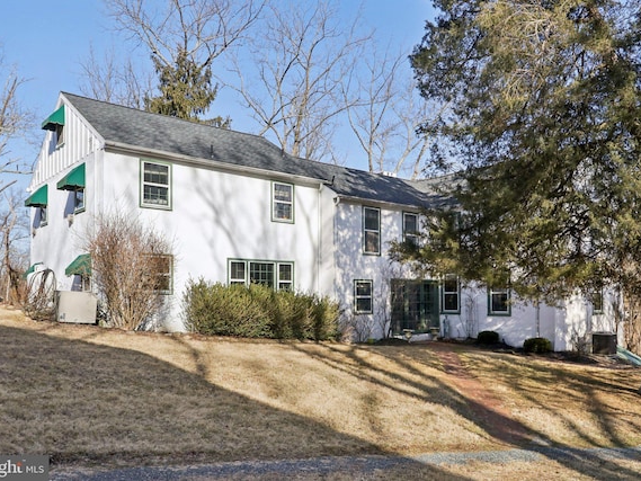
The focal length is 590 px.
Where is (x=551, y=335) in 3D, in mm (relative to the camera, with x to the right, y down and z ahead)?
(7379, 3024, 18681)

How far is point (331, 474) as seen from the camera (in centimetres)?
654

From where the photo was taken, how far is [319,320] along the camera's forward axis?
1696 cm

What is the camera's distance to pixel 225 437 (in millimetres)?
7707

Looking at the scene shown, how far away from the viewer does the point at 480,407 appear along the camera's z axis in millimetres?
11204

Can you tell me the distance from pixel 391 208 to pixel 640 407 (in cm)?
1123

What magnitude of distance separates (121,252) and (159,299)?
6.10 feet

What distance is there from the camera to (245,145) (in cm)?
1966

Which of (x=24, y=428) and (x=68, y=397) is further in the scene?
(x=68, y=397)

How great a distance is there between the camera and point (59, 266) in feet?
57.0

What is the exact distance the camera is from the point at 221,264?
16.9 m

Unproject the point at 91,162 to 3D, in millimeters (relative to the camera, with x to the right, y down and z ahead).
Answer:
(-6043, -2055, 15675)

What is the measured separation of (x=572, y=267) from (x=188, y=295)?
9.54 m

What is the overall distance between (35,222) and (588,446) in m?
18.0

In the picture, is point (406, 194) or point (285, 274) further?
point (406, 194)

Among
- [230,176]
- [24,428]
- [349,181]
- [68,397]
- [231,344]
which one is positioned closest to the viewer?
[24,428]

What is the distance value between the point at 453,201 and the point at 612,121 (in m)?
5.82

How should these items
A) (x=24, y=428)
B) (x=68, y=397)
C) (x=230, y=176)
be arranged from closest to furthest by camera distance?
(x=24, y=428) → (x=68, y=397) → (x=230, y=176)

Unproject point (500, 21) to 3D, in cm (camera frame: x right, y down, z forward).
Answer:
(301, -365, 977)

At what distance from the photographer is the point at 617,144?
984 cm

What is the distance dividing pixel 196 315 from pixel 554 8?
1054cm

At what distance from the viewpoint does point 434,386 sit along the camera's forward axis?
39.8 ft

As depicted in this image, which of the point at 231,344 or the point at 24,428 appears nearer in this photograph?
the point at 24,428
